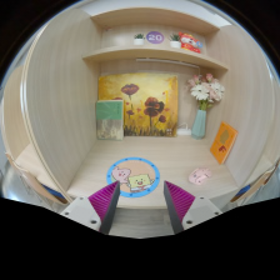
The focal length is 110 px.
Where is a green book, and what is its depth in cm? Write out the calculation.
Location: (109, 120)
Opposite edges: (110, 100), (110, 139)
Size in the image = 139 − 100 = 39 px
Actual size ≈ 23.6 cm
Depth = focal length × actual size ÷ size in the image = 110 × 23.6 ÷ 39 = 66.6 cm
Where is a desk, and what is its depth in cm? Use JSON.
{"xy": [175, 168], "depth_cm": 45.7}
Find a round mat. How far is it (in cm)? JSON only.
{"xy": [134, 175], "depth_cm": 42.3}
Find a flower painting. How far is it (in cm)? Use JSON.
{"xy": [140, 105], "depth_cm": 63.4}
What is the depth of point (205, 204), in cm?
7.6
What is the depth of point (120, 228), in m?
0.81
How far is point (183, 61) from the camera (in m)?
0.50
